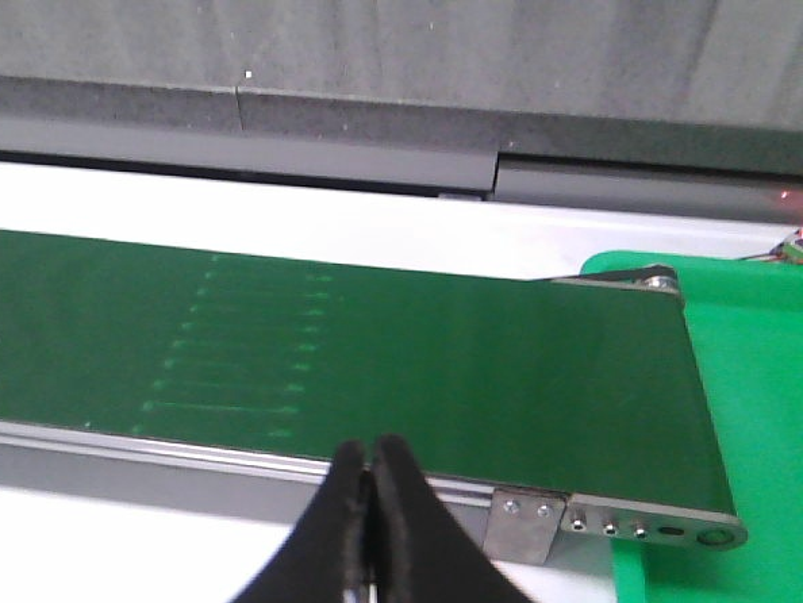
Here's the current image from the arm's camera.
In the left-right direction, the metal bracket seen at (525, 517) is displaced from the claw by 74mm right.
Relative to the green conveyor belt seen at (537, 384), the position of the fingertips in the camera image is lower.
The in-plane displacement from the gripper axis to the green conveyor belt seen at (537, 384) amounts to 88mm right and 94mm down.
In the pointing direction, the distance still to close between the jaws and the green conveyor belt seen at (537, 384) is 225mm.
